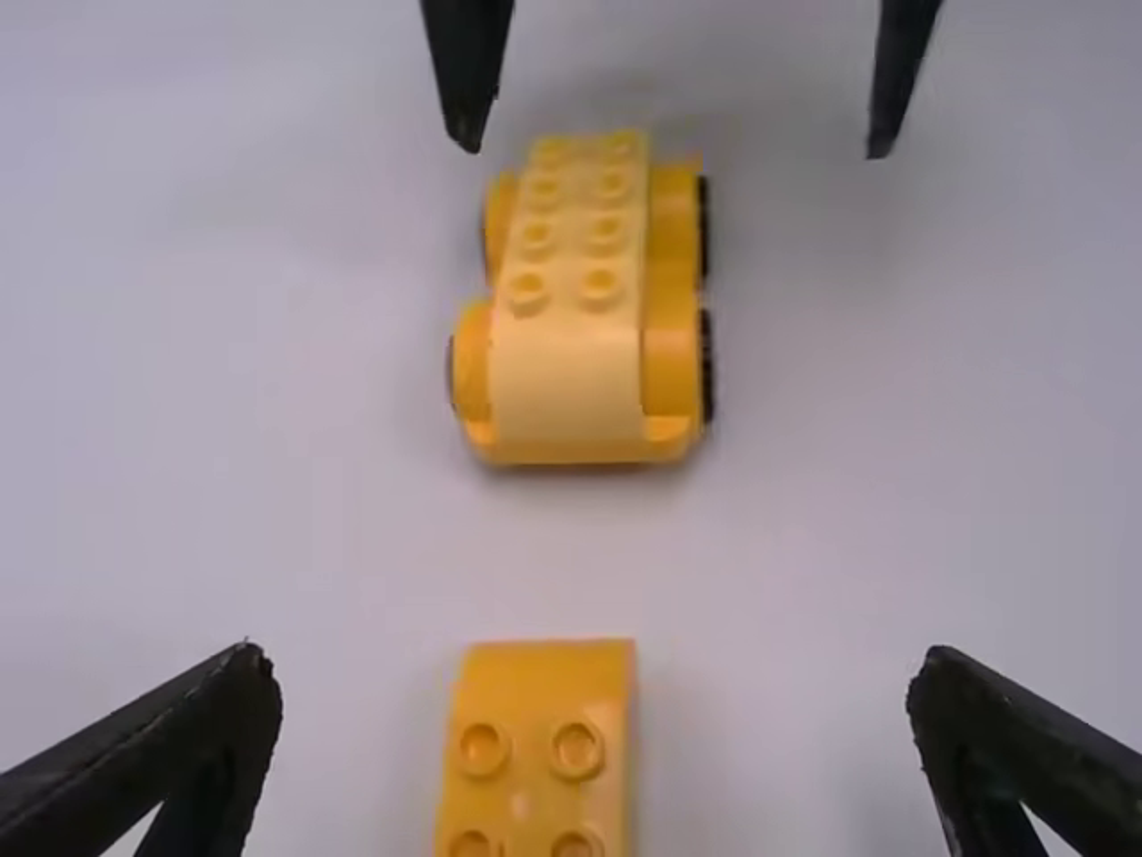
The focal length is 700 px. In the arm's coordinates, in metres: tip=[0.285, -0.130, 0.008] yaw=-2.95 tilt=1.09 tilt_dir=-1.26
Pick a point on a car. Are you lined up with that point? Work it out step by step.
Car: pixel (573, 324)
Where the gripper would land if it went straight down: (626, 732)
Offset right in the picture ~ -0.004 m
Offset up in the picture ~ 0.075 m
Picture right, in the arm's axes = (cos(yaw), sin(yaw)) = (cos(-2.95), sin(-2.95)) = (-0.982, -0.190)
Picture up, in the arm's axes = (-sin(yaw), cos(yaw)) = (0.190, -0.982)
Move = offset right * picture right + offset up * picture up = -0.004 * (-0.982, -0.190) + 0.075 * (0.190, -0.982) = (0.018, -0.073) m
Goal = tip + move = (0.285, -0.130) + (0.018, -0.073) = (0.303, -0.203) m
Distance to move = sqrt(0.018**2 + (-0.073)**2) = 0.075 m
Lined up (within 0.02 m)? 0.075 >= 0.02, so no
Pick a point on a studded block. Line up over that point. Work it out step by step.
Studded block: pixel (536, 750)
Where the gripper would land if it went straight down: (626, 732)
Offset right in the picture ~ -0.015 m
Offset up in the picture ~ -0.002 m
Picture right, in the arm's axes = (cos(yaw), sin(yaw)) = (cos(-2.95), sin(-2.95)) = (-0.982, -0.190)
Picture up, in the arm's axes = (-sin(yaw), cos(yaw)) = (0.190, -0.982)
Move = offset right * picture right + offset up * picture up = -0.015 * (-0.982, -0.190) + (-0.002) * (0.190, -0.982) = (0.014, 0.005) m
Goal = tip + move = (0.285, -0.130) + (0.014, 0.005) = (0.299, -0.125) m
Distance to move = sqrt(0.014**2 + 0.005**2) = 0.015 m
Lined up already (within 0.02 m)? 0.015 < 0.02, so yes
